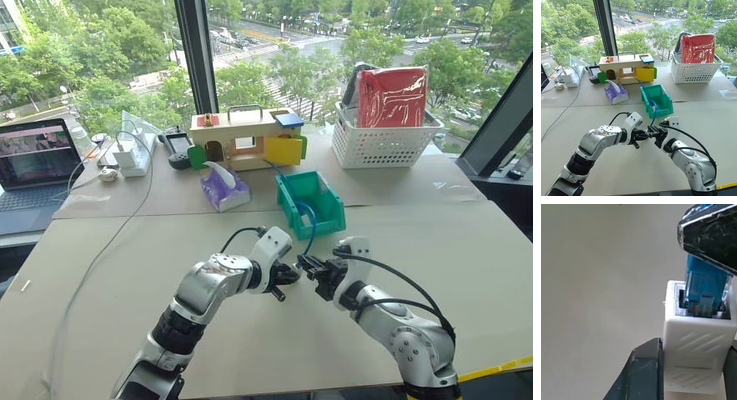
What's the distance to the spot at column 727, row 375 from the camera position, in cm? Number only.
9.1
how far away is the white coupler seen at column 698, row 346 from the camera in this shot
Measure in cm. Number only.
8.9
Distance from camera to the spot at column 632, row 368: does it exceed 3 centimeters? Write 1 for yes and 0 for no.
1
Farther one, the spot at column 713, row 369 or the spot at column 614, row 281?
spot at column 614, row 281
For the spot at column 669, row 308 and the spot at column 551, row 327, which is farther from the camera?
spot at column 551, row 327
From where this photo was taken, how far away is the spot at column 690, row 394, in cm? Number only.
10.5
